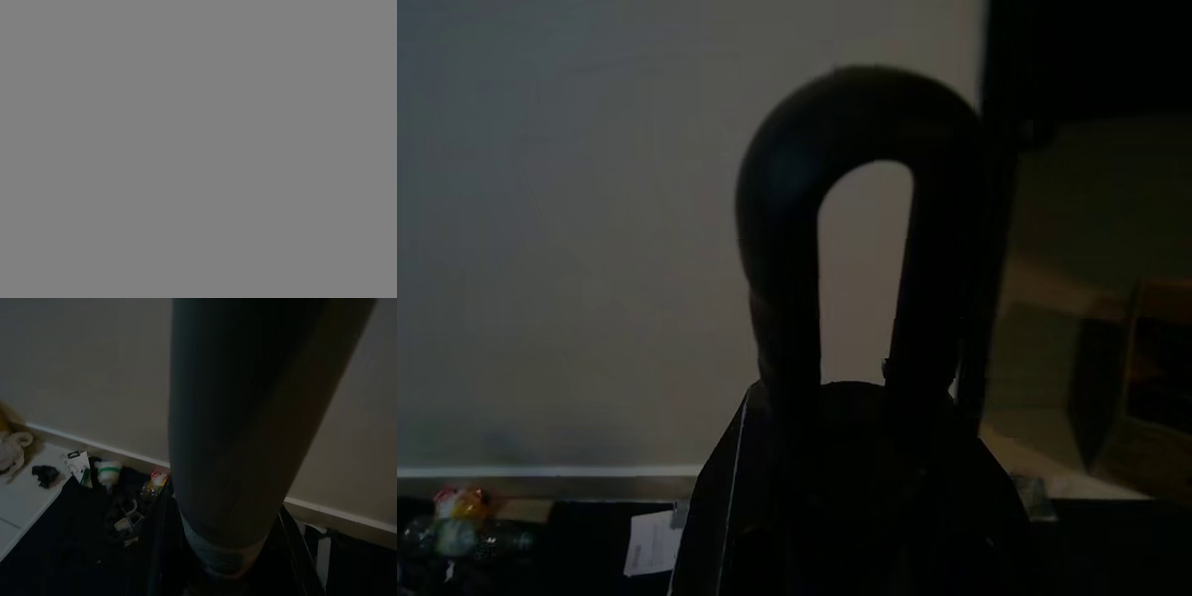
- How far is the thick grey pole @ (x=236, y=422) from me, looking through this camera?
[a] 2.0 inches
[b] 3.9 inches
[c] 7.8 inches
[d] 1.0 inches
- [a] 2.0 inches
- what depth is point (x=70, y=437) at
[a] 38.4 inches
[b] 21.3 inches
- [a] 38.4 inches
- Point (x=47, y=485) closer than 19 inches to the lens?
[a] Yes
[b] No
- [b] No
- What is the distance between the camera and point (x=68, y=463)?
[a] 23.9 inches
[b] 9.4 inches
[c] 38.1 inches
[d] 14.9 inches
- [c] 38.1 inches
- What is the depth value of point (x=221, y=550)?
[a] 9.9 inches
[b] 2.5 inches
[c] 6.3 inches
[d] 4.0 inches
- [b] 2.5 inches
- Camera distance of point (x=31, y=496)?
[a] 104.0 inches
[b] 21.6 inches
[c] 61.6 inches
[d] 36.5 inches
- [d] 36.5 inches
